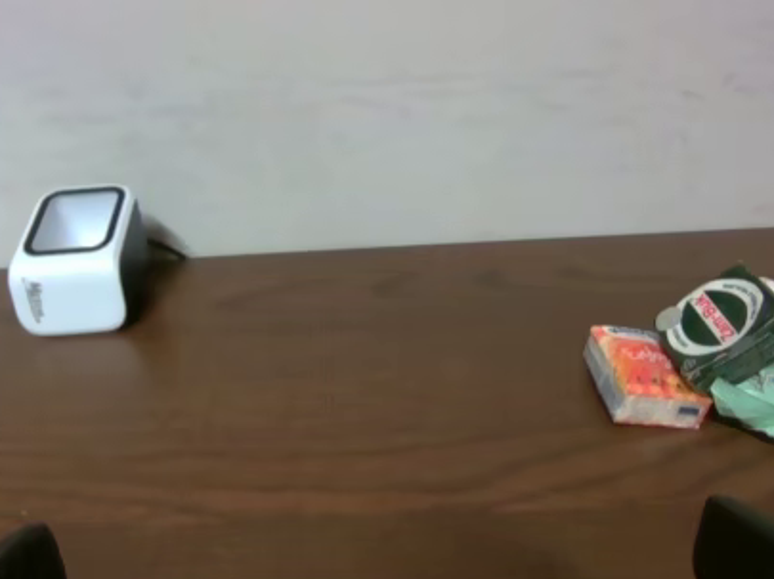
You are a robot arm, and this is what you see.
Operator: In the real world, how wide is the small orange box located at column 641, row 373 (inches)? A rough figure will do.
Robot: It measures about 2 inches.
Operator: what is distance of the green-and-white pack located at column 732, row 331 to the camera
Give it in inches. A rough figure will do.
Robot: The camera is 13 inches from the green-and-white pack located at column 732, row 331.
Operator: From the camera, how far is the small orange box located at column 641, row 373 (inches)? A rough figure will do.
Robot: The depth is 14 inches.
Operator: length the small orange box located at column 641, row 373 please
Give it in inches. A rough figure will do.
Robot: Somewhere around 3 inches.
